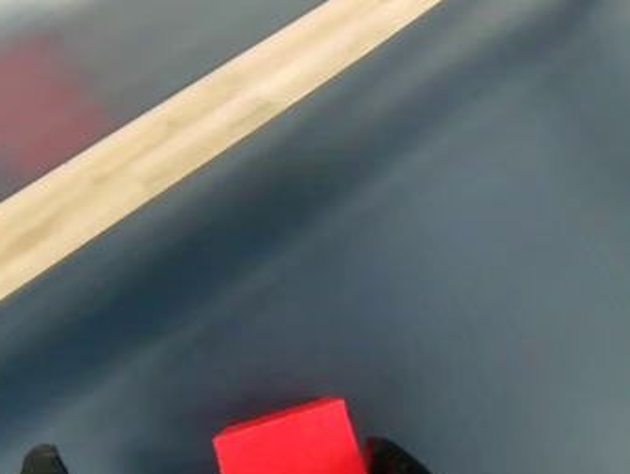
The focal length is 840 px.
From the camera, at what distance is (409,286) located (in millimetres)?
188

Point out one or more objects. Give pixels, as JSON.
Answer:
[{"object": "wooden strip", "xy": [174, 126]}]

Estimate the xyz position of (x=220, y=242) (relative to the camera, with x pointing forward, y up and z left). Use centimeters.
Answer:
(18.9, -0.1, 2.1)

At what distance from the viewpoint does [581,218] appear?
0.20 m

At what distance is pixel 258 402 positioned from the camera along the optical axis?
0.17m

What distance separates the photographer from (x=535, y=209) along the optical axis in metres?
0.20

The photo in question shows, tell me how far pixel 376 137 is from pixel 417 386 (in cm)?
6.3

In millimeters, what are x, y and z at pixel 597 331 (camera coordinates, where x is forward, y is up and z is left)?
(185, -21, -66)

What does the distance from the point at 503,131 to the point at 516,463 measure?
84 millimetres

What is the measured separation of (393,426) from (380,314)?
1.00 inches

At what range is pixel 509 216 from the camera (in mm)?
198

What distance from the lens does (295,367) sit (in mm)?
178

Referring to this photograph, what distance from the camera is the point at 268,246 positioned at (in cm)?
19.0

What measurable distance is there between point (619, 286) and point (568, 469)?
0.05 m

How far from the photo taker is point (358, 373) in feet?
0.59
